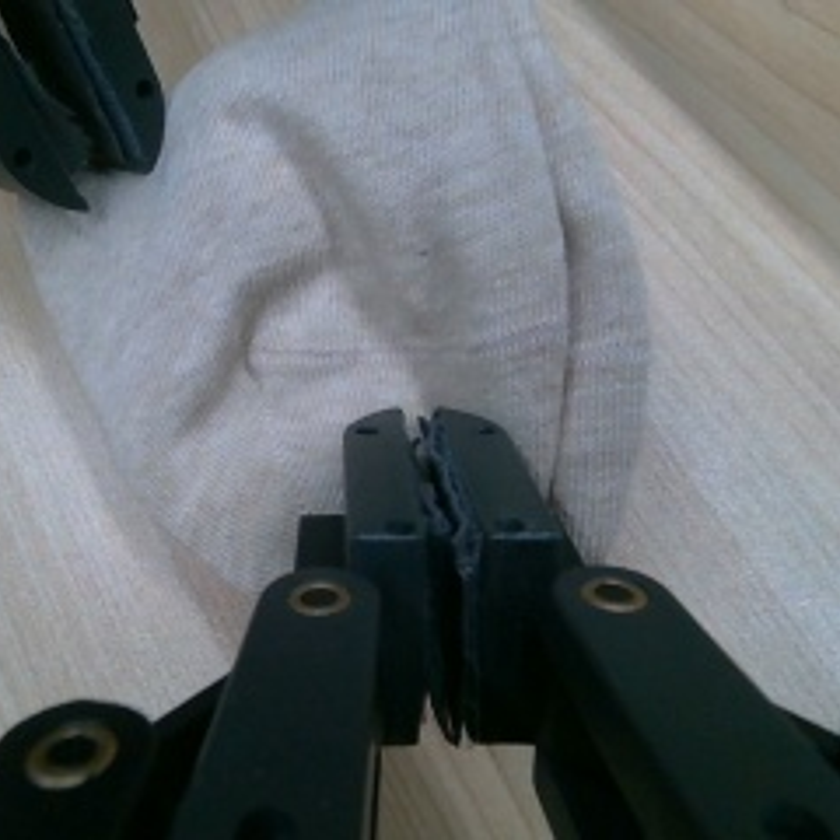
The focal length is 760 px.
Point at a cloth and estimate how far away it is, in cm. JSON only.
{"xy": [362, 257], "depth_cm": 10.2}
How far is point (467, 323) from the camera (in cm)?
9.7
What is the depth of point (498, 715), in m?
0.066
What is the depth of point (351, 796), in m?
0.044
